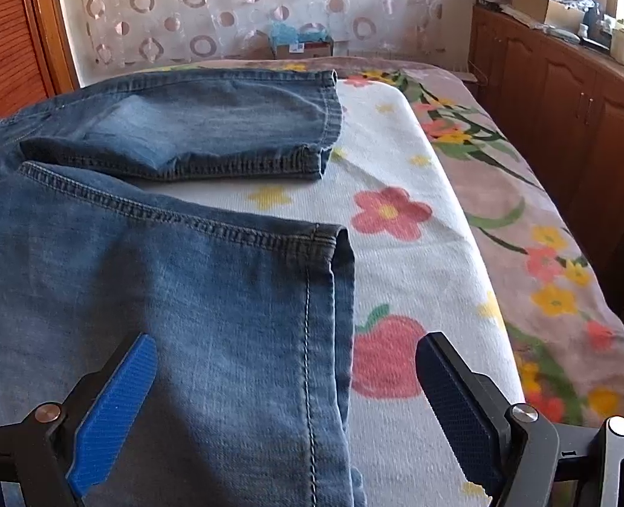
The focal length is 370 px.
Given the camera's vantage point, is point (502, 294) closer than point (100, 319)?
No

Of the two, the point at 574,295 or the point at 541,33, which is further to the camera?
the point at 541,33

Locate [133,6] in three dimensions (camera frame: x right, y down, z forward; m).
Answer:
(-1.006, -1.432, 1.676)

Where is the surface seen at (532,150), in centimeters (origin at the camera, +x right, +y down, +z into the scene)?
(96.3, -43.4, 140.4)

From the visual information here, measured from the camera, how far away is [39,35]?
0.981m

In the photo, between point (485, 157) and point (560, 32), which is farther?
point (560, 32)

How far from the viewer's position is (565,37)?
3.510 feet

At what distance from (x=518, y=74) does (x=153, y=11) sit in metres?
1.957

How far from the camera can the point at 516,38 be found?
1357 millimetres

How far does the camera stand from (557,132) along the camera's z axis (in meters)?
1.210

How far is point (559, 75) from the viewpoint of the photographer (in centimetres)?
112.4

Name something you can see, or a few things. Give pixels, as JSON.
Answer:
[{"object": "bed", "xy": [421, 283]}]

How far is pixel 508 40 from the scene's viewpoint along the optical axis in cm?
143.9

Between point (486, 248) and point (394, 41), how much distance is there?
5.651 feet

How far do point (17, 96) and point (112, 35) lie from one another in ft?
3.752

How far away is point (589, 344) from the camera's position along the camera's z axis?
1.350ft

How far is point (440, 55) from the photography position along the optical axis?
1.853 meters

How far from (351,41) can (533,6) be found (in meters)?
1.014
